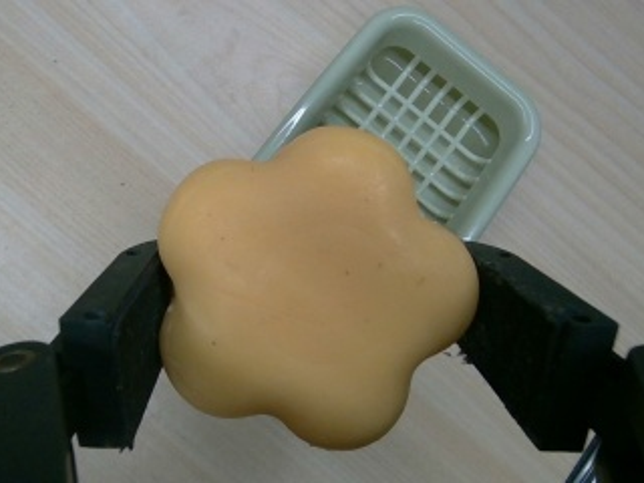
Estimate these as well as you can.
<question>With the gripper opened to 0.1 m, will the orange flower-shaped soap at (325,282) fit between the fingers? Reply YES or NO.</question>
<answer>YES</answer>
<question>Which of the pale green soap dish at (407,87) or the orange flower-shaped soap at (325,282) is the shorter distance from the camera?</question>
<answer>orange flower-shaped soap</answer>
